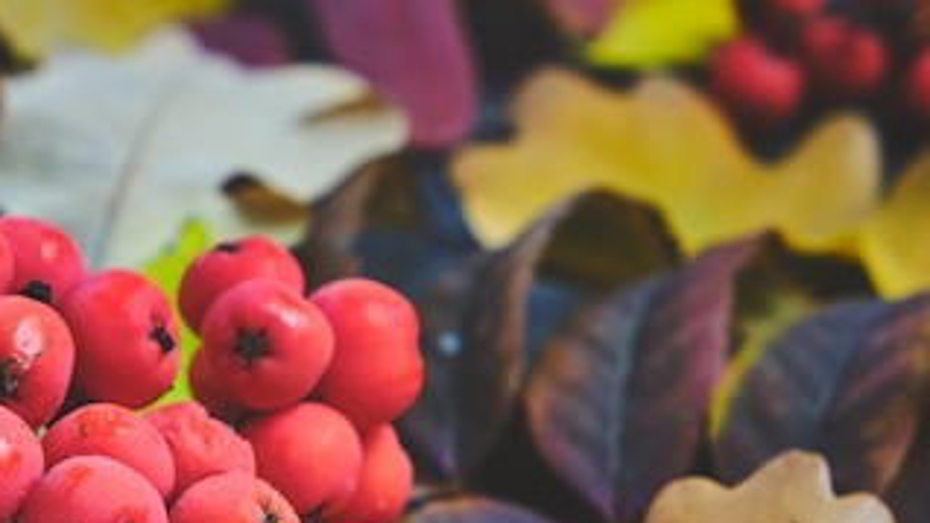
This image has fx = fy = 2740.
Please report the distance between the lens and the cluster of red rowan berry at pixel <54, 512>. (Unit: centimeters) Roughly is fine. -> 18
